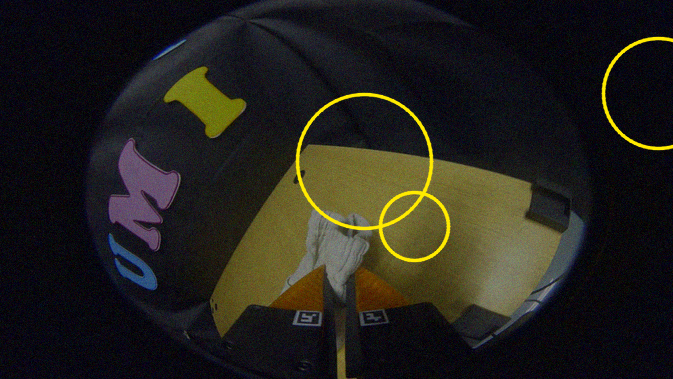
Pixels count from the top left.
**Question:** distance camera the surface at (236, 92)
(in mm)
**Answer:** 341

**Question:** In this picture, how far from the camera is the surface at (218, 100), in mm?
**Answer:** 316

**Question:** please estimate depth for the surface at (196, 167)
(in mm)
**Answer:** 363

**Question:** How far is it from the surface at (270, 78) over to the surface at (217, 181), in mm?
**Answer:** 406

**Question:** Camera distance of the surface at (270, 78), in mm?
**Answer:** 379

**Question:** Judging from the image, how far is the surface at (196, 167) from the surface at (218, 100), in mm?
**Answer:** 234

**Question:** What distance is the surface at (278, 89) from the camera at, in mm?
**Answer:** 420

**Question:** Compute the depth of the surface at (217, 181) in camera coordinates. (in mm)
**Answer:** 427

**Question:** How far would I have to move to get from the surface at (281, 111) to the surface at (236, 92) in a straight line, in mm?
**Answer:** 176

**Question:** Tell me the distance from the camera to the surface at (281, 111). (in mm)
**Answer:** 475

